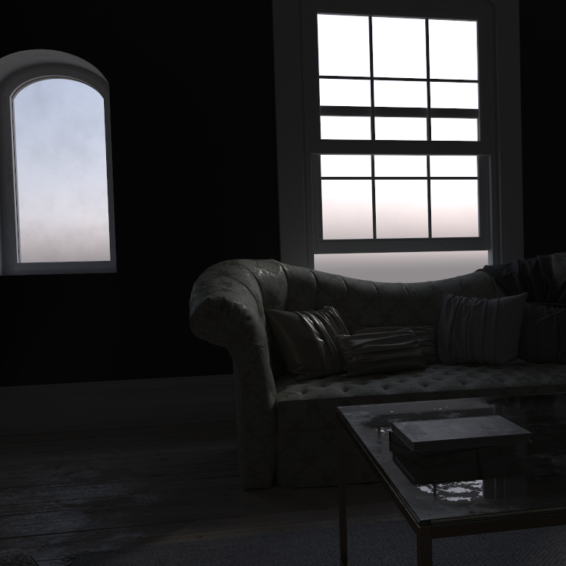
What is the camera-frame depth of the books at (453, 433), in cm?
169.5
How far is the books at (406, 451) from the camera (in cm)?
176.1
